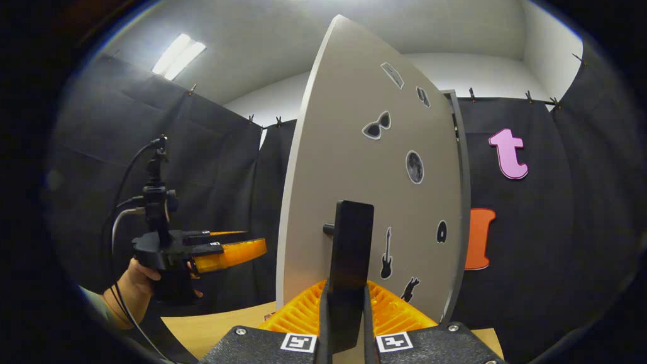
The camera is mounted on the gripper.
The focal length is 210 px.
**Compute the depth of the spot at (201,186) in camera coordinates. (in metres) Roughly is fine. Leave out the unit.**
1.11

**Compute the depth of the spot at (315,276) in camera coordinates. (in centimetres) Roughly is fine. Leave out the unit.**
14

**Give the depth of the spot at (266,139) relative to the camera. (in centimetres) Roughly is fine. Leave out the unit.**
163

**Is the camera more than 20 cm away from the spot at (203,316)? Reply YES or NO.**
YES

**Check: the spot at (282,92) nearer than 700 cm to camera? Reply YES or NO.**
YES

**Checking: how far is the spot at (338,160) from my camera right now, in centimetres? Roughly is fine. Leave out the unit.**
17

